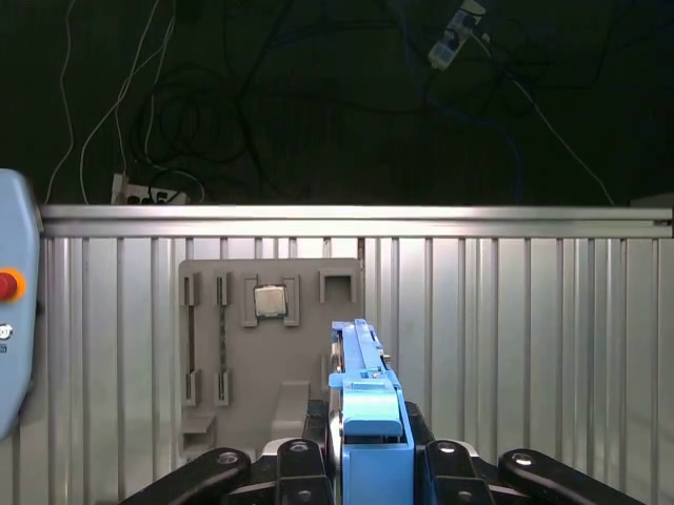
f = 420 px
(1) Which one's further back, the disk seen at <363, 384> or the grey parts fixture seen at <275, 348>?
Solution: the grey parts fixture
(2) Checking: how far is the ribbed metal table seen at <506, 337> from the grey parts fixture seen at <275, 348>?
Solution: 27.5 centimeters
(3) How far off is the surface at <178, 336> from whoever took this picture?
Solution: 48.4 centimeters
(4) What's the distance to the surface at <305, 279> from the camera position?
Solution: 47.8 centimeters
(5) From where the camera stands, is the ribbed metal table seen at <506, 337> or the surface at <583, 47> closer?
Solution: the ribbed metal table seen at <506, 337>
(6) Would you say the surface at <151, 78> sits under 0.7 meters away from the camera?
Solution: no
